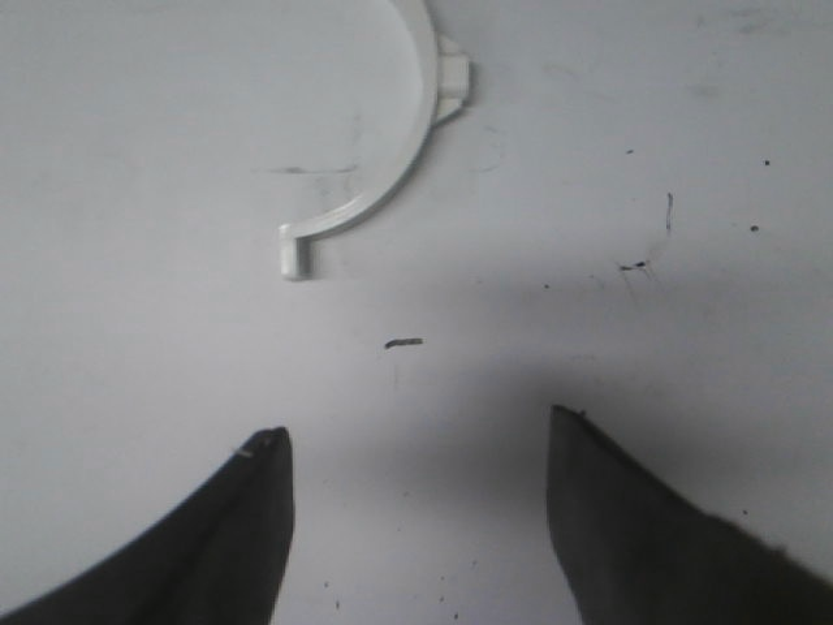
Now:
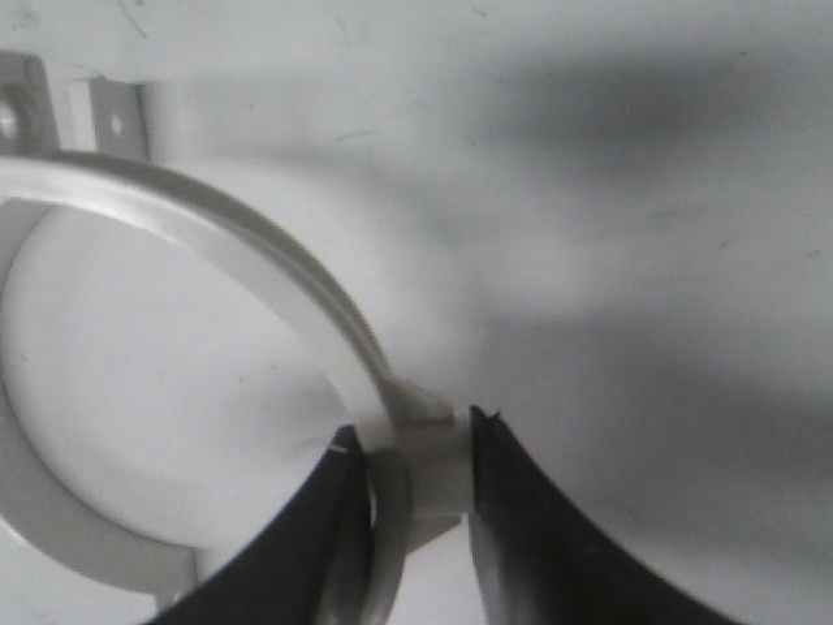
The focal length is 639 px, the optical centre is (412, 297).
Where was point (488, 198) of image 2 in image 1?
out of view
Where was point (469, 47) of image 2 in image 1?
out of view
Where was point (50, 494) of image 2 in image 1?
out of view
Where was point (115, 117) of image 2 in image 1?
out of view
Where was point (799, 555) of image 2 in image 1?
[234, 192]
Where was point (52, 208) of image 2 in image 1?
out of view
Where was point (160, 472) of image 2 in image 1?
out of view
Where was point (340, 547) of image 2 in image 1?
on the gripper
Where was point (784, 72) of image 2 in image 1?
out of view
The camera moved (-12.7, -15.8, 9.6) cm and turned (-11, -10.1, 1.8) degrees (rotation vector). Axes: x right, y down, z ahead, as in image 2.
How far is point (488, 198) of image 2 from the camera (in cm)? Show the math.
Same point in image 1: out of view, so can't triangulate
Estimated depth ≈ 16.0 cm
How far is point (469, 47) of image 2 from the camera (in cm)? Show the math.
Same point in image 1: out of view, so can't triangulate
Estimated depth ≈ 15.4 cm
